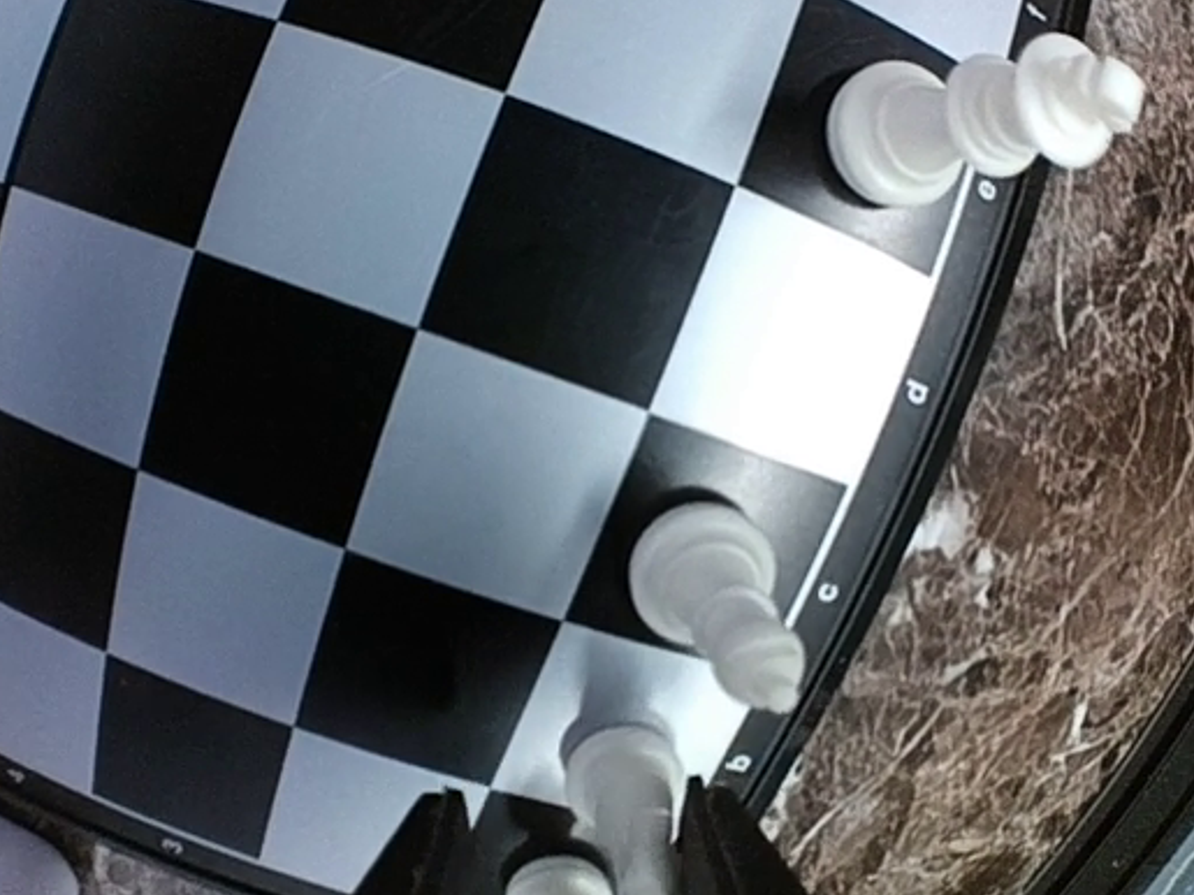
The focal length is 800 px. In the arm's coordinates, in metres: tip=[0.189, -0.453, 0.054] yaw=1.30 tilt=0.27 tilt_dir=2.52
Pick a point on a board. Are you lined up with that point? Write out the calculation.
Board: pixel (348, 226)
Where the gripper would land: (565, 761)
Error right in the image: about -0.025 m
Error up in the image: about 0.075 m
Image right, in the arm's axes = (cos(yaw), sin(yaw)) = (cos(1.30), sin(1.30)) = (0.267, 0.964)
Image up, in the arm's axes = (-sin(yaw), cos(yaw)) = (-0.964, 0.267)
Move = error right * image right + error up * image up = -0.025 * (0.267, 0.964) + 0.075 * (-0.964, 0.267) = (-0.079, -0.004) m
Target = tip + move = (0.189, -0.453) + (-0.079, -0.004) = (0.110, -0.457) m
Length of the move = sqrt((-0.079)^2 + (-0.004)^2) = 0.079 m
Lined up (within 0.02 m)? 0.079 >= 0.02, so no
